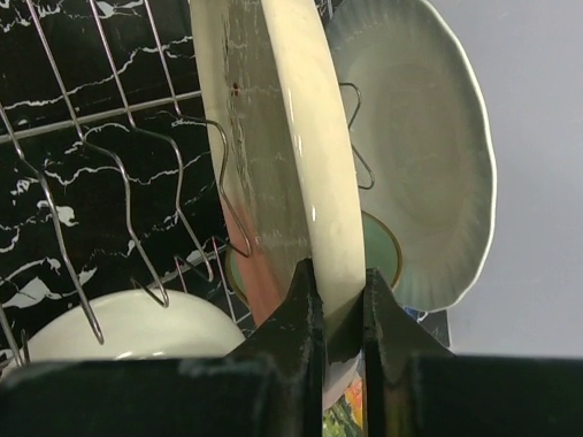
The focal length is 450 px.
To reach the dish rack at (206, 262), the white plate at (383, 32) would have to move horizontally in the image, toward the left.
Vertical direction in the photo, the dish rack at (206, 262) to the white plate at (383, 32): up.
